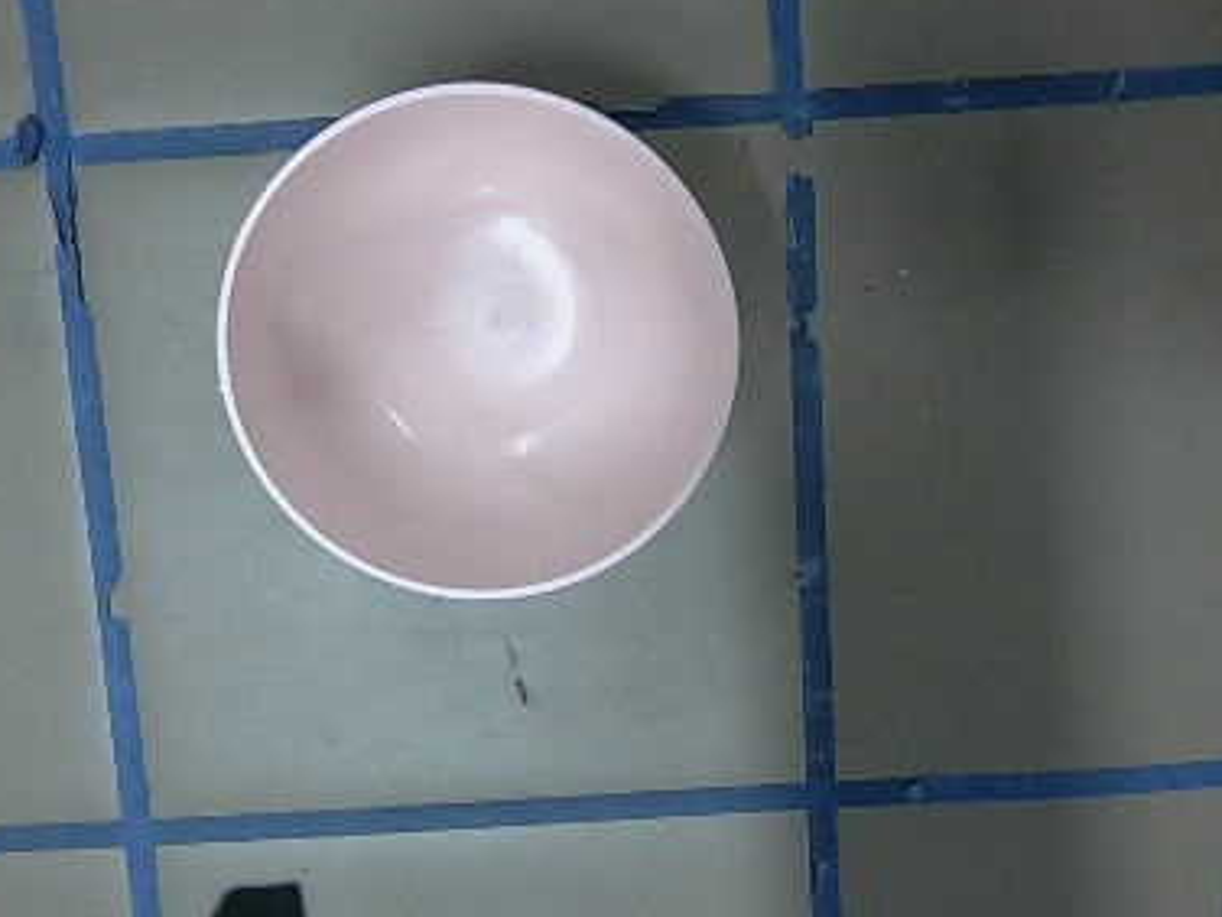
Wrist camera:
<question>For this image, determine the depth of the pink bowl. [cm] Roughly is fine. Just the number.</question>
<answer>49</answer>
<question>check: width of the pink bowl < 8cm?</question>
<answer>Nope</answer>
